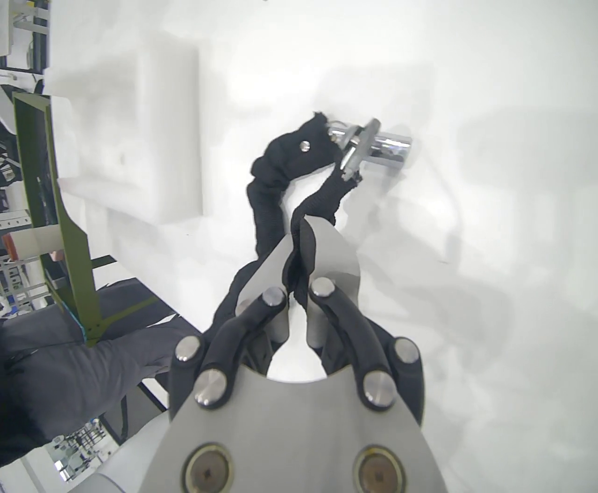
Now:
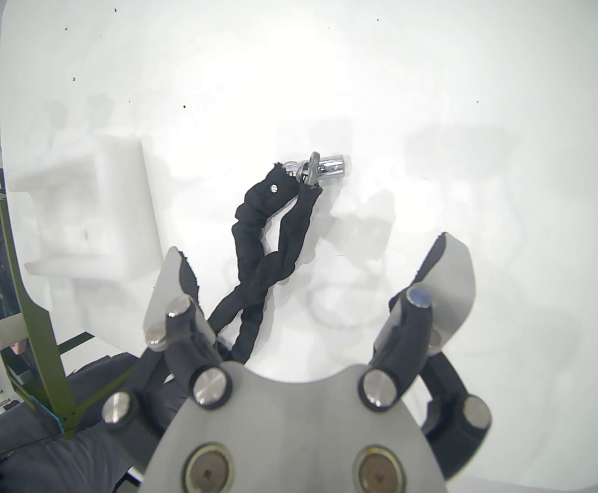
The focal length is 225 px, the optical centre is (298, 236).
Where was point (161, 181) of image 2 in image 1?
[215, 108]
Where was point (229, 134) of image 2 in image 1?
[323, 49]
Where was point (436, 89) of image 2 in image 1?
out of view
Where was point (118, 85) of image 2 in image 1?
out of view
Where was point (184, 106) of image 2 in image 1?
[264, 1]
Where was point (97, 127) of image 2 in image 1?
[150, 26]
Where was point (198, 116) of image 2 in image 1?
[282, 17]
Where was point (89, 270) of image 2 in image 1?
[120, 201]
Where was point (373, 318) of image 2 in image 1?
[458, 352]
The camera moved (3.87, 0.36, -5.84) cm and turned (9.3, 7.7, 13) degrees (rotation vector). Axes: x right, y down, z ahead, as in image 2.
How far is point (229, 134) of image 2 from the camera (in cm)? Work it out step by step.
Match in image 1: (323, 49)
Lens distortion: too large to triangulate
Depth by eye ≈ 21.9 cm
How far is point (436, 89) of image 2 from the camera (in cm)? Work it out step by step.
Match in image 1: out of view, so can't triangulate
Depth by eye ≈ 16.1 cm
